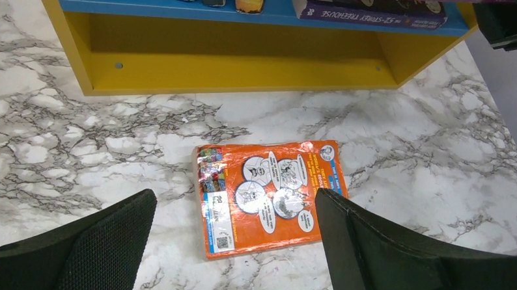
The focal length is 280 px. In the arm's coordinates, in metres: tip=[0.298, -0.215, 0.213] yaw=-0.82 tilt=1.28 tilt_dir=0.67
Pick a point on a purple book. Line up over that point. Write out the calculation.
Purple book: at (392, 13)
Where the gripper would land: (193, 238)
Gap right in the picture ~ 0.186 m
Gap up in the picture ~ 0.231 m
Picture right, in the arm's axes = (cos(yaw), sin(yaw)) = (cos(-0.82), sin(-0.82)) = (0.682, -0.731)
Picture up, in the arm's axes = (-sin(yaw), cos(yaw)) = (0.731, 0.682)
Move = gap right * picture right + gap up * picture up = 0.186 * (0.682, -0.731) + 0.231 * (0.731, 0.682) = (0.296, 0.022) m
Goal = tip + move = (0.298, -0.215) + (0.296, 0.022) = (0.594, -0.193) m
Distance to move = sqrt(0.296**2 + 0.022**2) = 0.297 m
Already lined up (within 0.02 m)? 0.297 >= 0.02, so no
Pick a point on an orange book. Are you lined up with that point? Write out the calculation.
Orange book: at (260, 181)
Where the gripper would land: (193, 238)
Gap right in the picture ~ 0.074 m
Gap up in the picture ~ 0.068 m
Picture right, in the arm's axes = (cos(yaw), sin(yaw)) = (cos(-0.82), sin(-0.82)) = (0.682, -0.731)
Picture up, in the arm's axes = (-sin(yaw), cos(yaw)) = (0.731, 0.682)
Move = gap right * picture right + gap up * picture up = 0.074 * (0.682, -0.731) + 0.068 * (0.731, 0.682) = (0.100, -0.008) m
Goal = tip + move = (0.298, -0.215) + (0.100, -0.008) = (0.398, -0.223) m
Distance to move = sqrt(0.100**2 + (-0.008)**2) = 0.100 m
Lined up (within 0.02 m)? 0.100 >= 0.02, so no
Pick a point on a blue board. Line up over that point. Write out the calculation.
Blue board: at (279, 14)
Where the gripper would land: (193, 238)
Gap right in the picture ~ 0.056 m
Gap up in the picture ~ 0.209 m
Picture right, in the arm's axes = (cos(yaw), sin(yaw)) = (cos(-0.82), sin(-0.82)) = (0.682, -0.731)
Picture up, in the arm's axes = (-sin(yaw), cos(yaw)) = (0.731, 0.682)
Move = gap right * picture right + gap up * picture up = 0.056 * (0.682, -0.731) + 0.209 * (0.731, 0.682) = (0.191, 0.102) m
Goal = tip + move = (0.298, -0.215) + (0.191, 0.102) = (0.489, -0.113) m
Distance to move = sqrt(0.191**2 + 0.102**2) = 0.217 m
Already lined up (within 0.02 m)? 0.217 >= 0.02, so no
